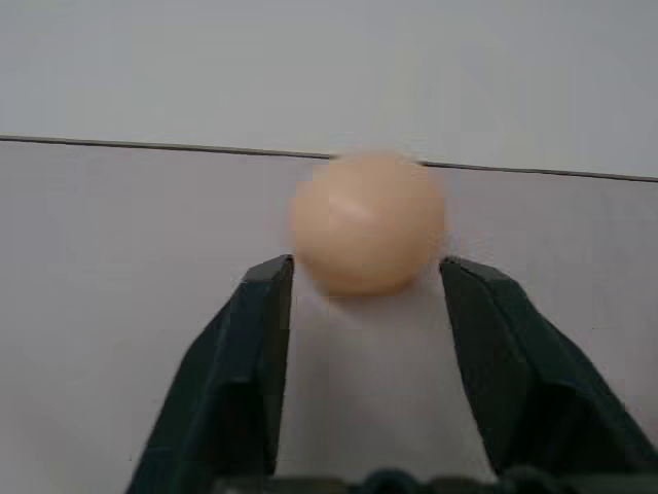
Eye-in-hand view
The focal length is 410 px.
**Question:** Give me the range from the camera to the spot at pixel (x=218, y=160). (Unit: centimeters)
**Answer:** From the lens, the spot at pixel (x=218, y=160) is about 15.5 cm away.

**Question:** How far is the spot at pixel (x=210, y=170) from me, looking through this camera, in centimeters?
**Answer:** In this image, the depth of the spot at pixel (x=210, y=170) is roughly 15.1 cm.

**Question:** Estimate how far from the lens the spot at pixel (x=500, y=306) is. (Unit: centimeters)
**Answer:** The depth of the spot at pixel (x=500, y=306) is 7.2 cm.

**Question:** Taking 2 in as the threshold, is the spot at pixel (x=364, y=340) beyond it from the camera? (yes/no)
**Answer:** yes

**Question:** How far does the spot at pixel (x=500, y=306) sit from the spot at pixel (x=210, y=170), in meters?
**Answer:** From the spot at pixel (x=210, y=170) to the spot at pixel (x=500, y=306) it is 0.116 m.

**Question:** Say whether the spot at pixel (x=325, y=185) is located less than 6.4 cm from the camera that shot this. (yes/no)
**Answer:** no

